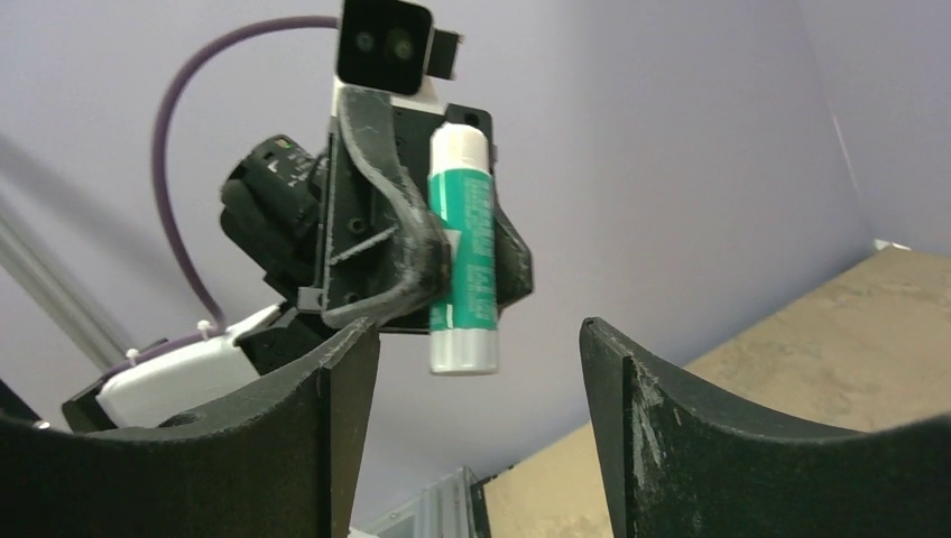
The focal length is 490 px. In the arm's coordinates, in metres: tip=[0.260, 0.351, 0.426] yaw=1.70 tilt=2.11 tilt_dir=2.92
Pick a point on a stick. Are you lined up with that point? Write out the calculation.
Stick: at (462, 247)
Going straight down, the gripper lands at: (478, 361)
Gap right in the image ≈ 0.014 m, after correcting for the viewing angle (in raw pixels, the point is left of the landing spot)
Gap up in the image ≈ -0.004 m
Image right, in the arm's axes = (cos(yaw), sin(yaw)) = (cos(1.70), sin(1.70)) = (-0.129, 0.992)
Image up, in the arm's axes = (-sin(yaw), cos(yaw)) = (-0.992, -0.129)
Move = gap right * image right + gap up * image up = 0.014 * (-0.129, 0.992) + (-0.004) * (-0.992, -0.129) = (0.002, 0.014) m
New position = tip + move = (0.260, 0.351) + (0.002, 0.014) = (0.262, 0.365) m
Length of the move = sqrt(0.002^2 + 0.014^2) = 0.014 m
Lined up (within 0.02 m)? 0.014 < 0.02, so yes
